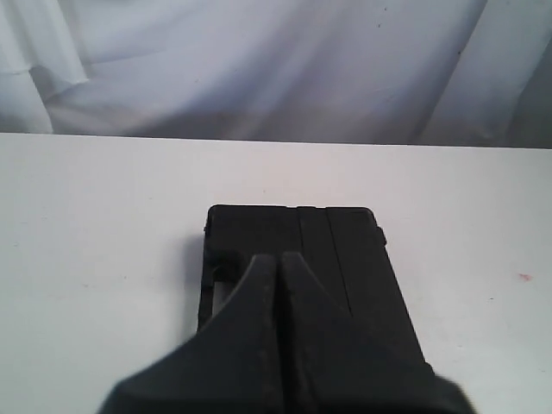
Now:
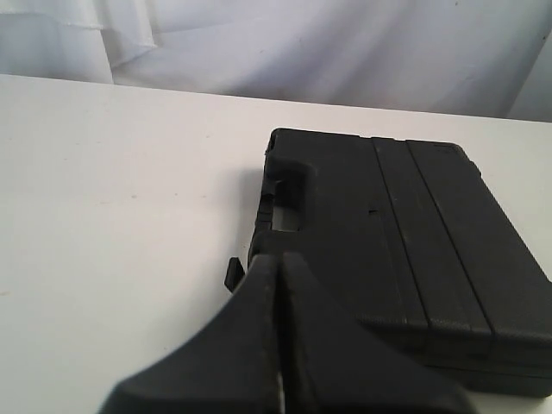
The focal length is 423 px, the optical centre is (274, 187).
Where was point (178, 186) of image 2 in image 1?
[126, 266]
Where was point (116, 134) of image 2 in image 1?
[61, 205]
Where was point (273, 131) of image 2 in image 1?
[210, 209]
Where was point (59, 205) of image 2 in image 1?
[18, 304]
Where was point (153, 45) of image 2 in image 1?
[85, 79]
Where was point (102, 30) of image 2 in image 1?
[30, 70]
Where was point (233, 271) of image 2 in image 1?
hidden
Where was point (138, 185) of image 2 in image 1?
[89, 269]
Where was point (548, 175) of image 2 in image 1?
[448, 212]
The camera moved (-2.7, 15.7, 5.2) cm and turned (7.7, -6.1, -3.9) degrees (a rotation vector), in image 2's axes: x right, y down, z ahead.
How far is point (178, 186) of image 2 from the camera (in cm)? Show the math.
In image 1: (126, 266)
Lens distortion: small
With the camera's turn undone = (126, 266) rotated by (-7.7, 6.1, 3.9) degrees = (164, 314)
Disparity in y = 314 − 186 = 128 px
Pixels from centre = 314 − 187 = 127 px
Depth = (focal length × move down − pixels from centre × move ahead) ÷ disparity = (423 × 15.7 − 127 × 5.2) ÷ 128 = (6641.1 − 660.4) ÷ 128 = 5980.7 ÷ 128 = 46.7 cm
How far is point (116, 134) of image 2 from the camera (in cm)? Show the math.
In image 1: (61, 205)
Lens distortion: small
With the camera's turn undone = (61, 205) rotated by (-7.7, 6.1, 3.9) degrees = (110, 248)
Disparity in y = 248 − 134 = 114 px
Pixels from centre = 248 − 187 = 61 px
Depth = (focal length × move down − pixels from centre × move ahead) ÷ disparity = (423 × 15.7 − 61 × 5.2) ÷ 114 = (6641.1 − 317.2) ÷ 114 = 6323.9 ÷ 114 = 55.5 cm
